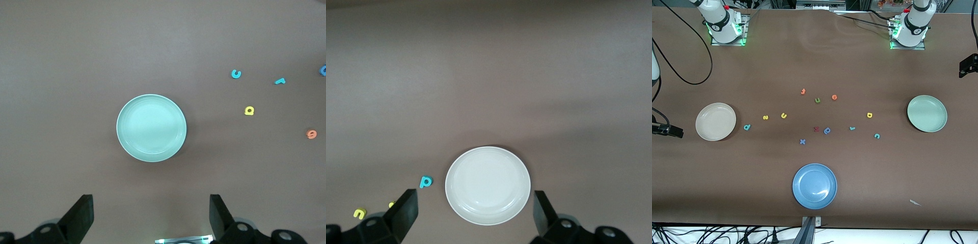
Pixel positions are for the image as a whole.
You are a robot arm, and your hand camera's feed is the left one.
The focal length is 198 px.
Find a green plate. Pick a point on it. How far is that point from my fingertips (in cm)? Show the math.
Where the fingertips would meet: pixel (152, 198), depth ≈ 16.4 cm
Green plate: pixel (151, 128), depth ≈ 57.8 cm
Forward = object depth - fingertip depth = 57.8 - 16.4 = 41.4 cm
Right of the fingertips ≈ -2.6 cm
Down from the fingertips ≈ -5.0 cm
Straight-line distance = √(forward² + right² + down²) = √(41.4² + (-2.6)² + (-5.0)²) = 41.8 cm
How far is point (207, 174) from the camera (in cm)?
61.0
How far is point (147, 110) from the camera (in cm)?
56.7
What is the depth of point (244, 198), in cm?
62.4
